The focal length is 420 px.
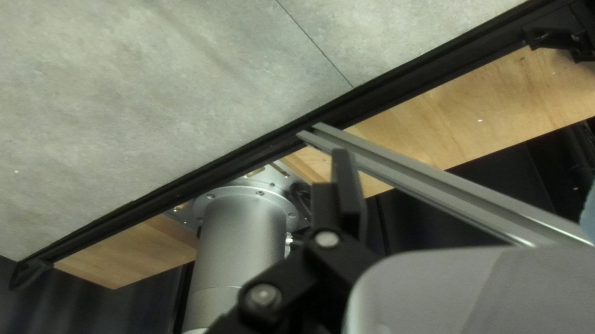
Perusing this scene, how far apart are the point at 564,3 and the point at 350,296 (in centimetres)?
28.2

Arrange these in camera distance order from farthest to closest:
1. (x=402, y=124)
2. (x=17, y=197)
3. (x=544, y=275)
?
(x=17, y=197), (x=402, y=124), (x=544, y=275)

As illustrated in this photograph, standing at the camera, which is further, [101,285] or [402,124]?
[101,285]

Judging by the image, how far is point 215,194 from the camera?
47.6 cm

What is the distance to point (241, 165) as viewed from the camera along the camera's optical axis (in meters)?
0.41

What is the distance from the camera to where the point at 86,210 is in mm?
520

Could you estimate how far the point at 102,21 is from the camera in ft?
1.01

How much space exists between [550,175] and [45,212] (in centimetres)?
68.0

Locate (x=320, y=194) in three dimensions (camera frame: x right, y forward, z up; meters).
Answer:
(0.007, 0.128, -0.008)

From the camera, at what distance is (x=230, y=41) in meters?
0.32

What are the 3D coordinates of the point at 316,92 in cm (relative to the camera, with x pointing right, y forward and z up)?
(1.6, 35.5, 6.2)

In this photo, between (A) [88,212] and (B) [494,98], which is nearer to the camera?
(B) [494,98]

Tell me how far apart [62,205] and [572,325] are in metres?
0.55

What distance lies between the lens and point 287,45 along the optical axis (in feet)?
1.05

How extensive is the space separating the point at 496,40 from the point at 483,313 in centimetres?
27.4

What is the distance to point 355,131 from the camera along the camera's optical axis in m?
0.40

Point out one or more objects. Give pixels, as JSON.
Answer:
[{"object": "metal rail", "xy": [450, 187]}]

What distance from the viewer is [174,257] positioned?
61.4cm
